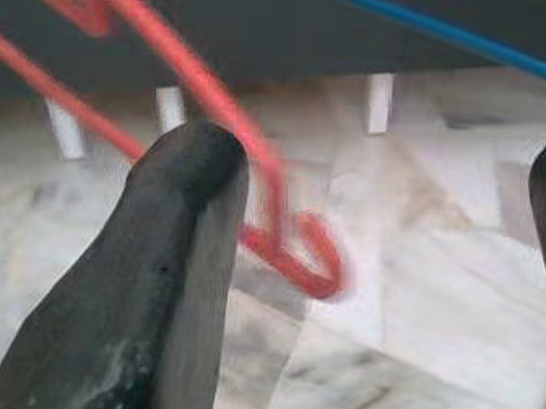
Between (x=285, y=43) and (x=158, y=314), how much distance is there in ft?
3.096

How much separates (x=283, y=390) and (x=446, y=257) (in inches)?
13.11

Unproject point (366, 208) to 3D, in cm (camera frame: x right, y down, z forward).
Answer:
(16.0, 0.7, 109.7)

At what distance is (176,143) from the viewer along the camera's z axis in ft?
0.312

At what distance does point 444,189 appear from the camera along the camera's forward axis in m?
1.125

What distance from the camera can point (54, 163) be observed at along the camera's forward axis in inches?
46.84

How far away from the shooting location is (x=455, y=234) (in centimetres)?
105.0

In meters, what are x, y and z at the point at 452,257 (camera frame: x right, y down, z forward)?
(0.284, 0.084, 1.017)

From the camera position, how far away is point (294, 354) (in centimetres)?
90.8

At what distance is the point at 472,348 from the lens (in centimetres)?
90.5

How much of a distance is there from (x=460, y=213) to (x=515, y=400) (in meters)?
0.334

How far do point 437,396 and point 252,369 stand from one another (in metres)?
0.245

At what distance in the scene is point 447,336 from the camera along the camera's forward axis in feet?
3.015

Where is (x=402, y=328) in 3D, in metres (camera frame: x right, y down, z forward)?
(0.185, 0.176, 0.930)

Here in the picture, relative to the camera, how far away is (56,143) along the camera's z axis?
4.024 ft

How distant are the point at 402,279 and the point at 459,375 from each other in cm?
16.9

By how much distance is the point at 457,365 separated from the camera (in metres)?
0.886

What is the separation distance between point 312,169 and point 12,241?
499mm
